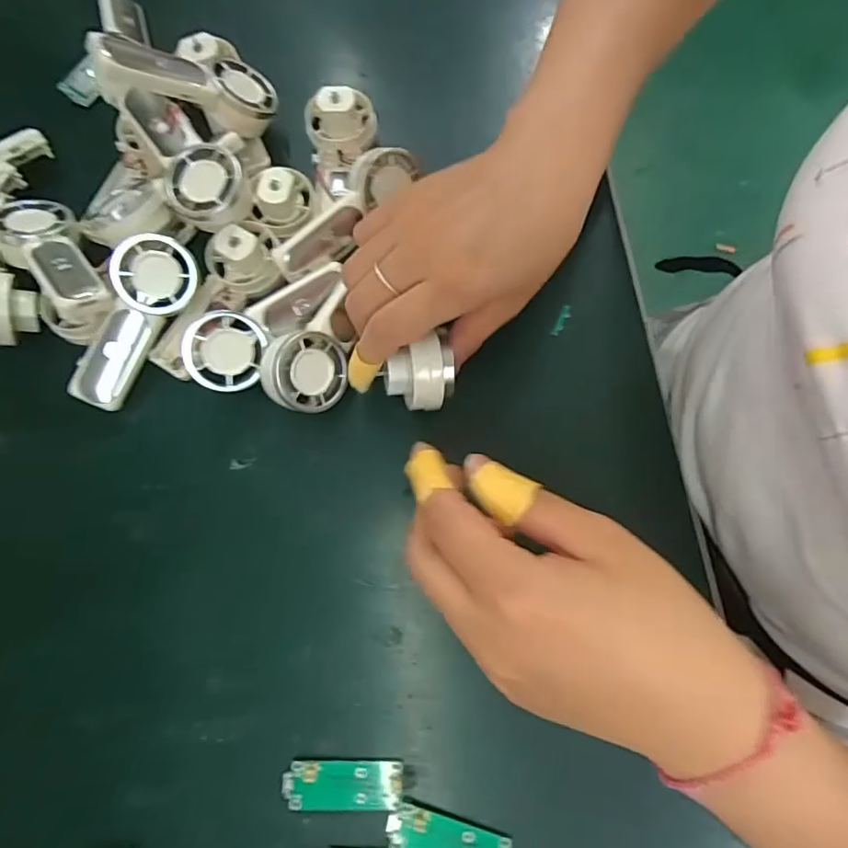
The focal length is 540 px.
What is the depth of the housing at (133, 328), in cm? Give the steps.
Edge pixels: (169, 236), (96, 407)
Real span ≈ 9.6 cm
Span in pixels = √((169 - 96)² + (407 - 236)²) = 186 px
Distance = focal length · real span / span in pixels = 540 · 9.6 / 186 = 27.9 cm
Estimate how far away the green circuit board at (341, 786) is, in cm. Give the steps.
Edge pixels: (281, 786), (403, 786)
Real span ≈ 5.3 cm
Span in pixels = 403 - 281 = 122 px
Distance = focal length · real span / span in pixels = 540 · 5.3 / 122 = 23.5 cm
